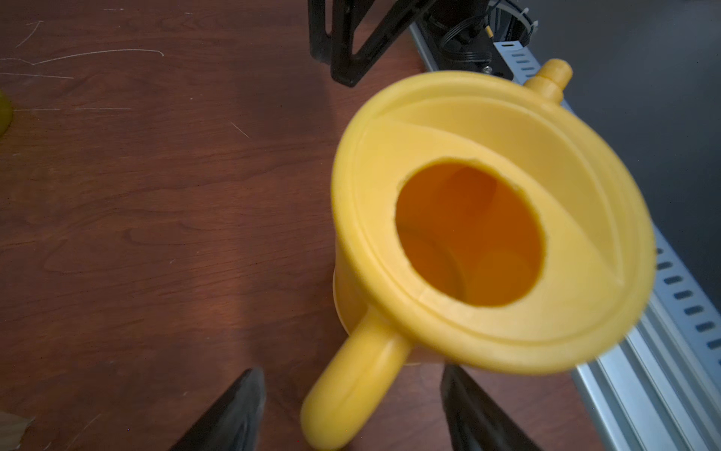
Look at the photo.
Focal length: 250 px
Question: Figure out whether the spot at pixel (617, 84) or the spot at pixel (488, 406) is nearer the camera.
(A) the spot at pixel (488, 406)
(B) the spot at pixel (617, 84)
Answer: A

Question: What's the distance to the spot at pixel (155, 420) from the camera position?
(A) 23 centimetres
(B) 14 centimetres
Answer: B

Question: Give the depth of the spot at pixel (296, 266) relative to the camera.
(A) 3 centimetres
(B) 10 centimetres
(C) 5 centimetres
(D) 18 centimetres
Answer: D

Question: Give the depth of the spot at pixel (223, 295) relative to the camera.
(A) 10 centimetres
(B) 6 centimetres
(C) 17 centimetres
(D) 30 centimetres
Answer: C

